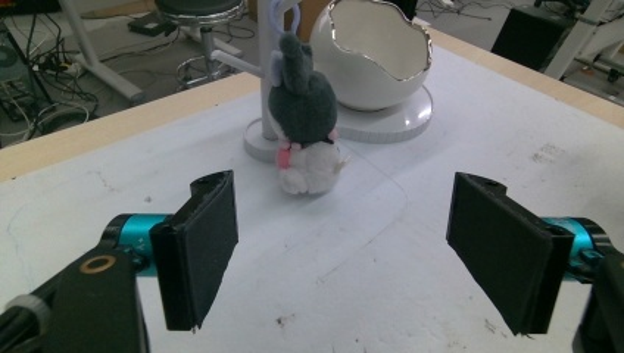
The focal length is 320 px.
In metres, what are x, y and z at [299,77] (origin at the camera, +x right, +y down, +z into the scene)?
(-0.009, -0.070, 0.226)

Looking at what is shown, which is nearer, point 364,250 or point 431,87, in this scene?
point 364,250

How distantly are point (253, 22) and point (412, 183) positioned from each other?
2181 millimetres

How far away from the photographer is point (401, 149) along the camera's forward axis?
1.145ft

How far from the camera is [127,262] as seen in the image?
0.063 m

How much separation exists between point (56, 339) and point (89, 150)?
1.154ft

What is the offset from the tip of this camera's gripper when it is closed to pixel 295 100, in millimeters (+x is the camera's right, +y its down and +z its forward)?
(-22, -64, 125)

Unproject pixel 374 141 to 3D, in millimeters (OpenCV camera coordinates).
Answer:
(68, -38, 349)

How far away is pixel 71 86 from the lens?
4.817 feet

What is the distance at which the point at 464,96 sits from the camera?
17.34 inches

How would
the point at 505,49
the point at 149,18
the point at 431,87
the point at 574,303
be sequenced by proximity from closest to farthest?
the point at 574,303
the point at 431,87
the point at 505,49
the point at 149,18

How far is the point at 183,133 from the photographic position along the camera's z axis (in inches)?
13.34

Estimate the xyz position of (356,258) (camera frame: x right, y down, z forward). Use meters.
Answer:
(0.035, 0.064, 0.251)

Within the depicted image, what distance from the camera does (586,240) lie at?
7.3 cm

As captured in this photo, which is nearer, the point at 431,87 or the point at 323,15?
the point at 323,15

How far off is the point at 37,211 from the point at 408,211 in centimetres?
31.1

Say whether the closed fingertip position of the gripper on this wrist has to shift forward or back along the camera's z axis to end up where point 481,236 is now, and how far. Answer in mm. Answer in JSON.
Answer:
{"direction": "back", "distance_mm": 25}

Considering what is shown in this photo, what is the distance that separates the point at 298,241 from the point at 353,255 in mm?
46

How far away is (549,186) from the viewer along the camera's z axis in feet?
1.074

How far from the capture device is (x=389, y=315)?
8.73 inches

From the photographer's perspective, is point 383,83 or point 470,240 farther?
point 383,83

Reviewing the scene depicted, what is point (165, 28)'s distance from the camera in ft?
6.256

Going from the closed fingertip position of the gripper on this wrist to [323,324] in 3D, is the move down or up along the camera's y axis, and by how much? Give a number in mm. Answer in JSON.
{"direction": "down", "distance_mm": 92}

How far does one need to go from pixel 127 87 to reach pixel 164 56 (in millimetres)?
406

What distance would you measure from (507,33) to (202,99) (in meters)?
1.973

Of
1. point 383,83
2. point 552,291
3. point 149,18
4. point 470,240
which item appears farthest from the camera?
point 149,18

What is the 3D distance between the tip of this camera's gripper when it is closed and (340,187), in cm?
19.0
